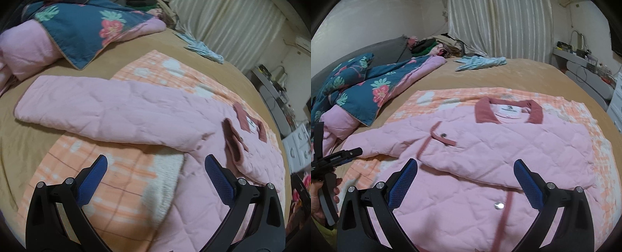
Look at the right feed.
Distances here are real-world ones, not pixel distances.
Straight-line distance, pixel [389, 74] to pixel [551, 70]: 57 inches.
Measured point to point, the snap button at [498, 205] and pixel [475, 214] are 2 inches apart.
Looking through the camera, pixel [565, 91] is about 21 inches away.
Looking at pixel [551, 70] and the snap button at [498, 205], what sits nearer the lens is the snap button at [498, 205].
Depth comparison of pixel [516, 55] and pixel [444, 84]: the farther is pixel [516, 55].
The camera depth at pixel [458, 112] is 16 inches.
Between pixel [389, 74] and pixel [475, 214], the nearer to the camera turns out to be pixel [475, 214].
